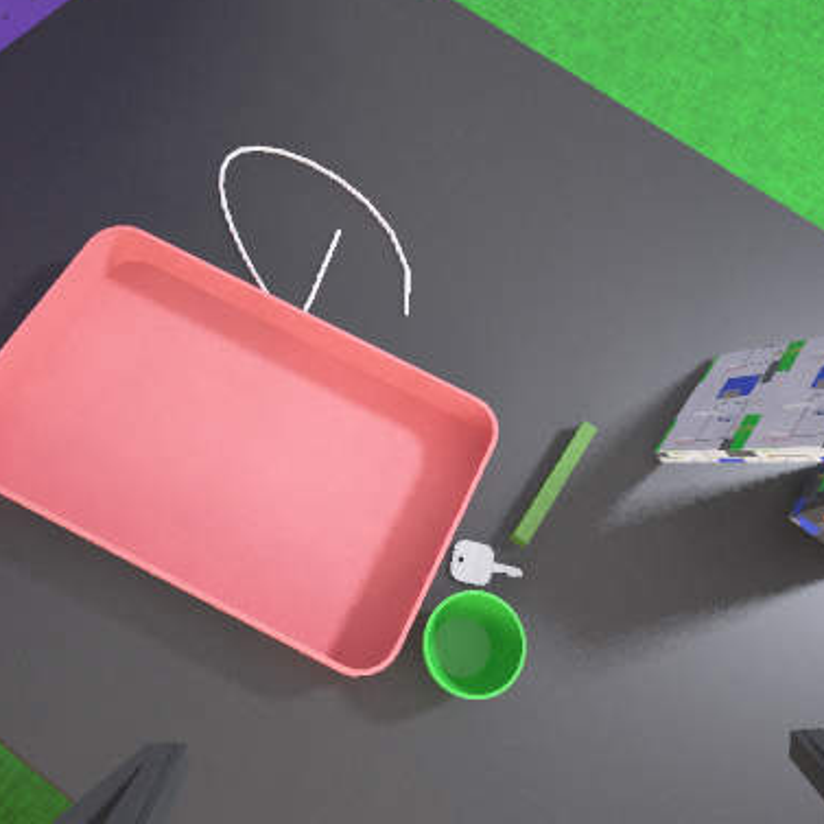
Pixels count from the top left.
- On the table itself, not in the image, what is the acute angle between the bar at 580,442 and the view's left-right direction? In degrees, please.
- 56 deg
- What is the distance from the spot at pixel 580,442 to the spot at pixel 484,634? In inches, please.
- 5.4 inches
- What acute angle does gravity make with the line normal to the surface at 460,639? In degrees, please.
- 0 deg
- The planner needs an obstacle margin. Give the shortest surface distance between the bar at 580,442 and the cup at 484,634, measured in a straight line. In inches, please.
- 1.8 inches
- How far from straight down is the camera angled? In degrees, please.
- 21 deg
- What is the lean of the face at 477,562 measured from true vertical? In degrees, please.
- 90 deg
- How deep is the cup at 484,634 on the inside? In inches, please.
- 1.5 inches
